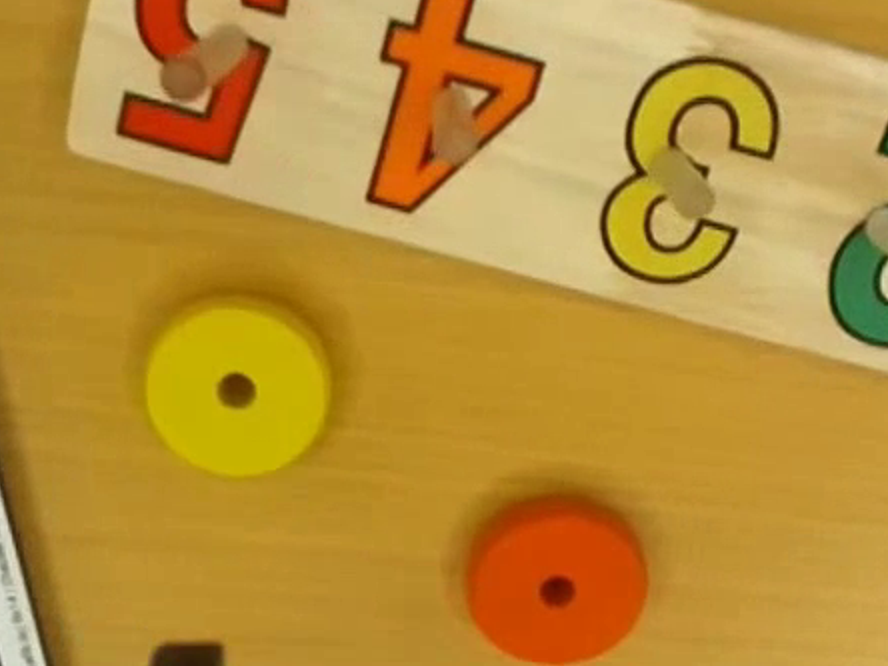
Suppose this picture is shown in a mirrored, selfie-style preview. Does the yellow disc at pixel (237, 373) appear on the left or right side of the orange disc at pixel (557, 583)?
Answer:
Right.
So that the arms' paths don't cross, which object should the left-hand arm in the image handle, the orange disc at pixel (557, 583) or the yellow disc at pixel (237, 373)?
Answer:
The yellow disc.
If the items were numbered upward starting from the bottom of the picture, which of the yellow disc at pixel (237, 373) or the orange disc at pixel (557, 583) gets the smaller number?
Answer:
The orange disc.
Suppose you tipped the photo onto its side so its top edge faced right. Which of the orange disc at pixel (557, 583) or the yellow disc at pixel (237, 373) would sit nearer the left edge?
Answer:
The orange disc.
